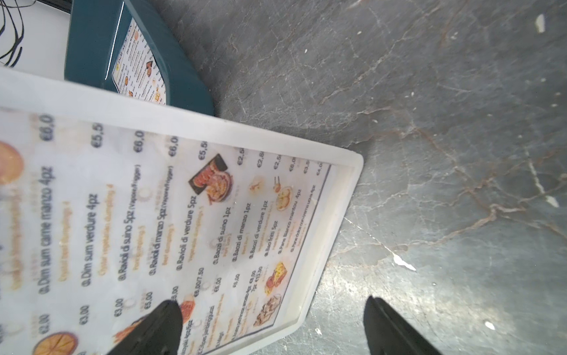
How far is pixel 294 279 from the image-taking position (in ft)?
0.597

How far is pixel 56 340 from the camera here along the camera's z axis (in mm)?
89

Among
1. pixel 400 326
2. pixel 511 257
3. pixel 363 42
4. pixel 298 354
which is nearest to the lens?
pixel 400 326

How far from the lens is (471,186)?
5.81 inches

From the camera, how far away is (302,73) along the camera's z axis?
0.688 ft

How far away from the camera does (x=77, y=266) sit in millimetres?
85

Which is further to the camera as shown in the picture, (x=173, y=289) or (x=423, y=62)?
(x=423, y=62)

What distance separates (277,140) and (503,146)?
0.135 meters

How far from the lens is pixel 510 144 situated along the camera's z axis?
138mm

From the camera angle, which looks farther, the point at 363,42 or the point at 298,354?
the point at 298,354

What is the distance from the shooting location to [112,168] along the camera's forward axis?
0.267 ft

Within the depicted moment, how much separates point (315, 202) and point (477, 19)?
0.143 m

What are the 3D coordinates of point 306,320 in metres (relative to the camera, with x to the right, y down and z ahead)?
(0.022, 0.131, 0.218)

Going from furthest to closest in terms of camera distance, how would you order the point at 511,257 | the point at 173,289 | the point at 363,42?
1. the point at 363,42
2. the point at 511,257
3. the point at 173,289

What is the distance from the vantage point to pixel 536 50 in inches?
5.15

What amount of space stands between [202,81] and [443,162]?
274mm

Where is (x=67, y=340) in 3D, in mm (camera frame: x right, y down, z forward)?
(-95, 67, 91)

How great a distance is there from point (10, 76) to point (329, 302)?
0.756ft

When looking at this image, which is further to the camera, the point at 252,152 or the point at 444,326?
the point at 444,326

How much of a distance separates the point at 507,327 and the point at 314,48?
22.9 centimetres

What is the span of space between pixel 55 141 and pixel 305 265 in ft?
0.552

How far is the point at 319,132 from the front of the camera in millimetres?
202

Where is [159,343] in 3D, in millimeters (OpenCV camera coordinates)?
(-44, 55, 76)
